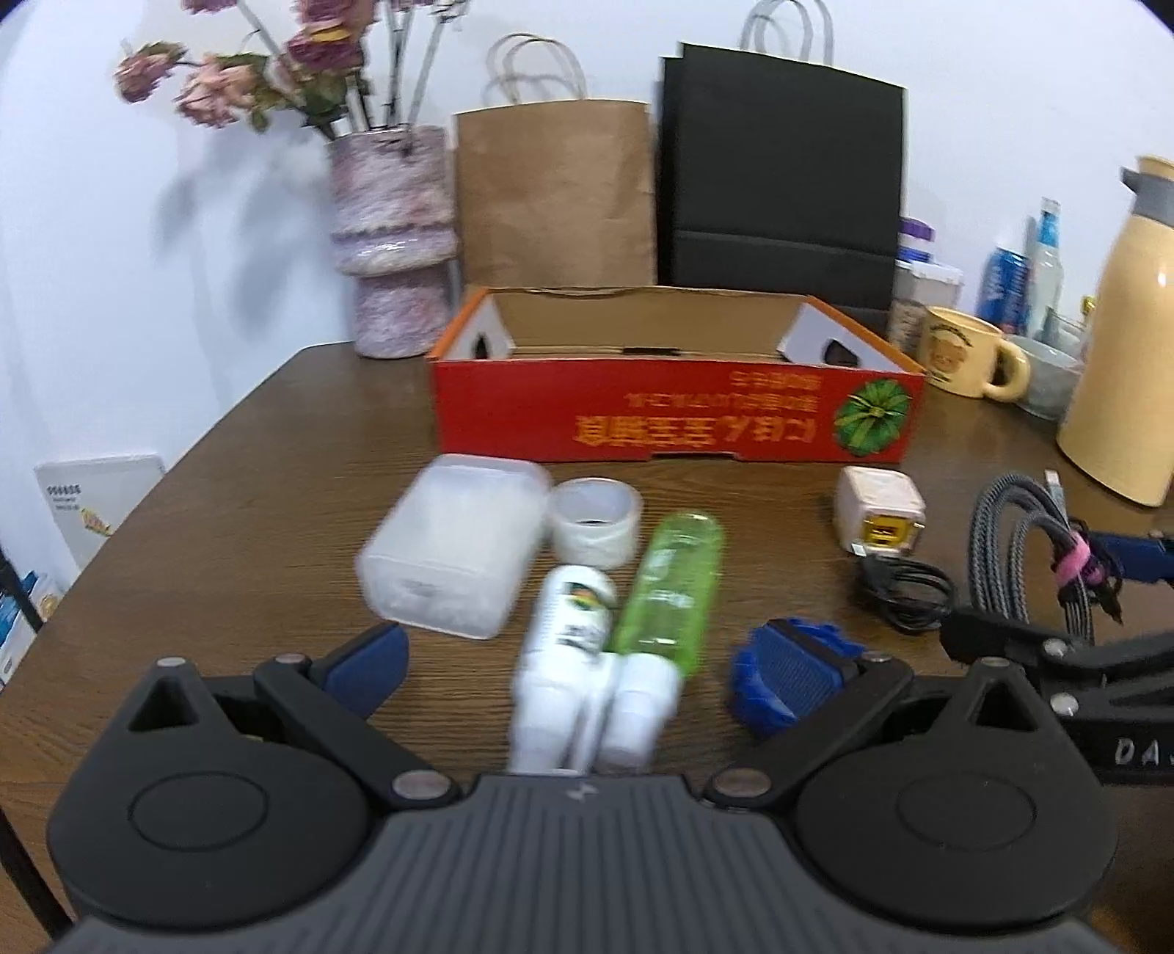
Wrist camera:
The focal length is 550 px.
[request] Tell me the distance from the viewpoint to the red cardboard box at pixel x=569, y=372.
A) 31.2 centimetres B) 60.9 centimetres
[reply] A)
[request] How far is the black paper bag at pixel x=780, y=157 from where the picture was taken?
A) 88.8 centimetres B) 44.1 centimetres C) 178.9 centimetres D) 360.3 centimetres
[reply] B)
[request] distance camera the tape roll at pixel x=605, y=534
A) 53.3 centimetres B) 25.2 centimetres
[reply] B)
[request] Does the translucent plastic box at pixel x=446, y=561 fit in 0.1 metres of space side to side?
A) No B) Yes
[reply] B)
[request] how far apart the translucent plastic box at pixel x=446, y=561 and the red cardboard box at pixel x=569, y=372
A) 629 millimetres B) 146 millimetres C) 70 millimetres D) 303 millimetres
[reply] B)
